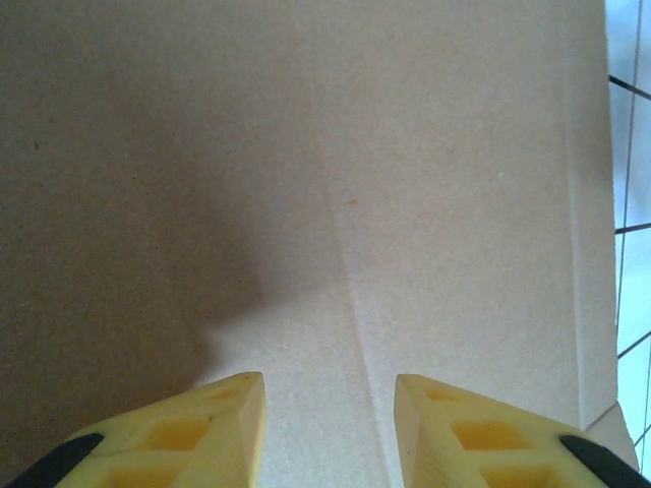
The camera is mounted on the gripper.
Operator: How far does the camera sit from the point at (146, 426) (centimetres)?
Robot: 6.8 centimetres
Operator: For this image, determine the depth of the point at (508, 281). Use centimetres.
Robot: 19.3 centimetres
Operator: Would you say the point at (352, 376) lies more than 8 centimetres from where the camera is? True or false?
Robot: True
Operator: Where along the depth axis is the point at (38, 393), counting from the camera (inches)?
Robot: 3.1 inches
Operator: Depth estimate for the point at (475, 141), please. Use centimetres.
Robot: 16.7 centimetres
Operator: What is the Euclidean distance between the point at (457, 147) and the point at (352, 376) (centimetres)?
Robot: 9.7 centimetres
